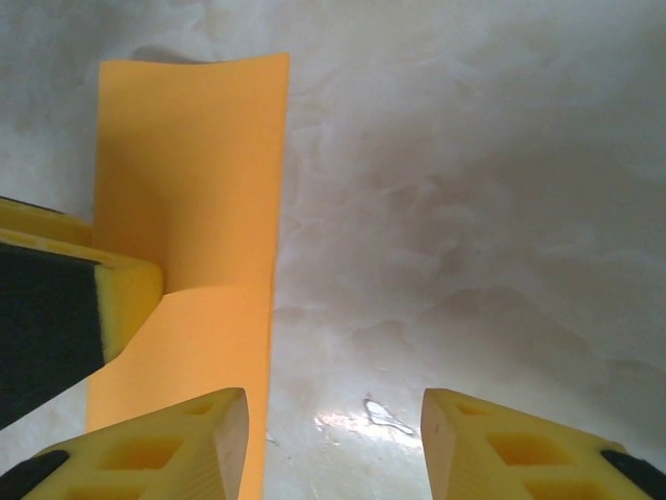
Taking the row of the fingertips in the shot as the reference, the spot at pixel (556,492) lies below it.
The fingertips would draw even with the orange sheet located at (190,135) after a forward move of 10 centimetres.
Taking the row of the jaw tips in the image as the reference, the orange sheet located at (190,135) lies above it.
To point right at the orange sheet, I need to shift 6 centimetres left and 4 centimetres up.
